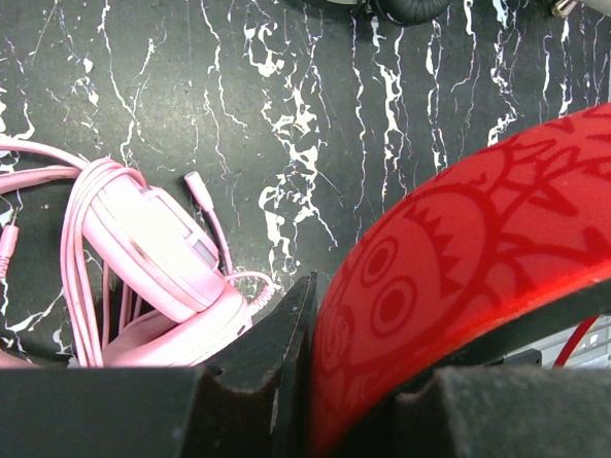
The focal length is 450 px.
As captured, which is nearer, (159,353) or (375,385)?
(375,385)

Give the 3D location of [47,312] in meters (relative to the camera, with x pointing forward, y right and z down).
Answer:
(0.323, -0.180, 0.059)

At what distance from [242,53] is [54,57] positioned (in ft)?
0.44

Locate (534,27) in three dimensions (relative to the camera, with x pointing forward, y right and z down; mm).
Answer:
(523, 280, -247)

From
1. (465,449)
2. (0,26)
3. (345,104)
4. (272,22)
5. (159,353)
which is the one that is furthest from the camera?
(345,104)

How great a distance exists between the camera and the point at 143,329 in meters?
0.31

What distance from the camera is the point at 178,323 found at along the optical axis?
0.28m

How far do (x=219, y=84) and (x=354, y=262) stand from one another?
0.31 meters

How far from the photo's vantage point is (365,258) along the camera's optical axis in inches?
3.17

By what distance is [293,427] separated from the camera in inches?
2.96

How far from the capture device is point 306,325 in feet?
0.35

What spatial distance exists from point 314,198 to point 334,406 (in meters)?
0.34

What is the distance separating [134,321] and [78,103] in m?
0.16

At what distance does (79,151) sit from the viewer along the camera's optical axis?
32.1 centimetres

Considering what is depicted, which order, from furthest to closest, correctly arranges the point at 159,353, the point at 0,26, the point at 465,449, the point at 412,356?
the point at 0,26
the point at 159,353
the point at 412,356
the point at 465,449

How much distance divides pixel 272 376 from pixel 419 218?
0.04 metres

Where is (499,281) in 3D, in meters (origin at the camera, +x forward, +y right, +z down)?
(0.053, 0.024, 0.006)

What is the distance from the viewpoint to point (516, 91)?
1.702 ft

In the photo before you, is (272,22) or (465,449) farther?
(272,22)

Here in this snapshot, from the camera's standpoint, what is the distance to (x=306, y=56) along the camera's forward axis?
391 mm

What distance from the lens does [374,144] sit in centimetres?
43.3

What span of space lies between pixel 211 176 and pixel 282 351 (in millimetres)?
295
